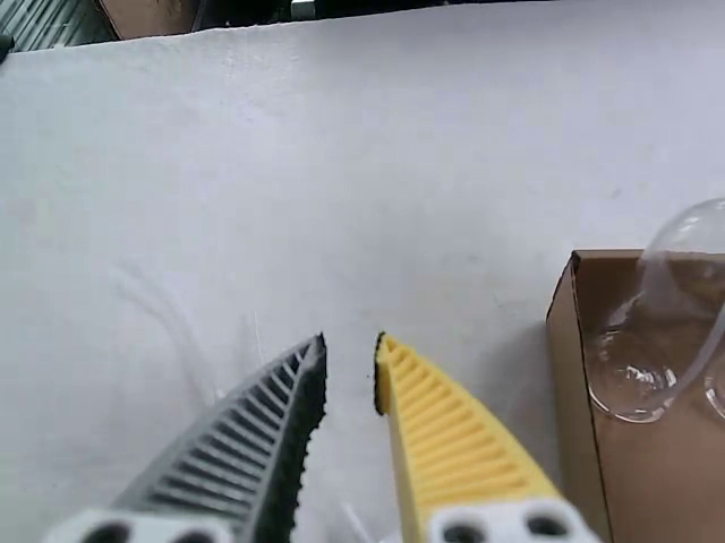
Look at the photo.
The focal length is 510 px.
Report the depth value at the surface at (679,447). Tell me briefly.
The range from the camera to the surface at (679,447) is 20.3 cm.
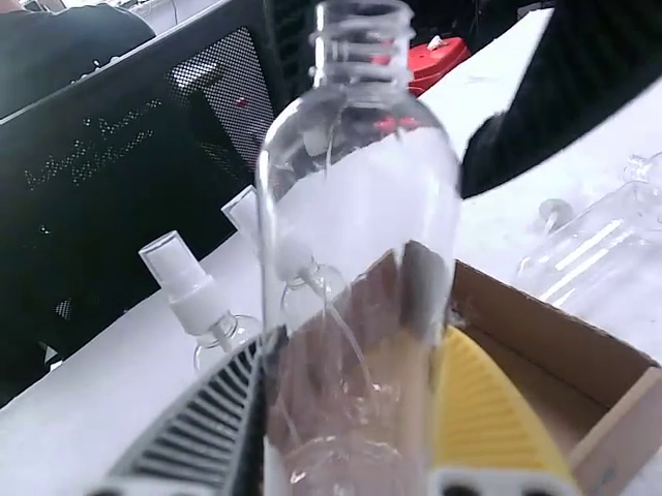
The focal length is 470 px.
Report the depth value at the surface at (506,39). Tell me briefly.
The range from the camera to the surface at (506,39) is 72.0 cm.
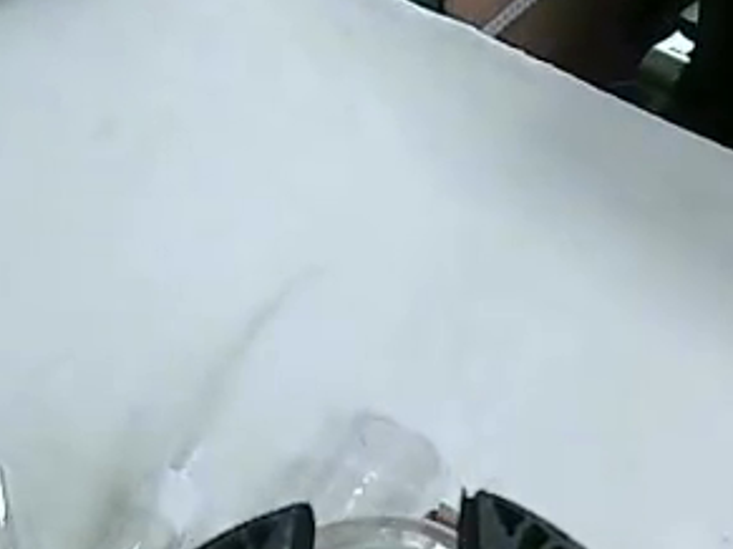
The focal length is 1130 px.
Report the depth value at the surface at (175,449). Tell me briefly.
The range from the camera to the surface at (175,449) is 42.0 cm.
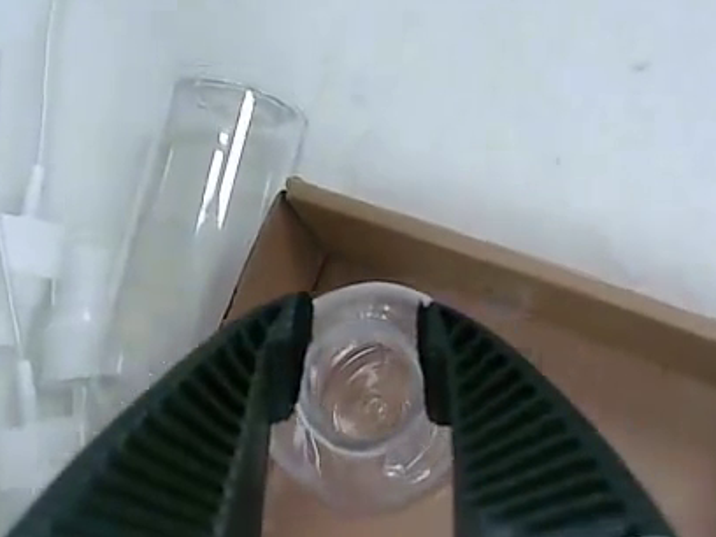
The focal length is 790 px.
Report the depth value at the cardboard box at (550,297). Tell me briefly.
The range from the camera to the cardboard box at (550,297) is 18.8 cm.
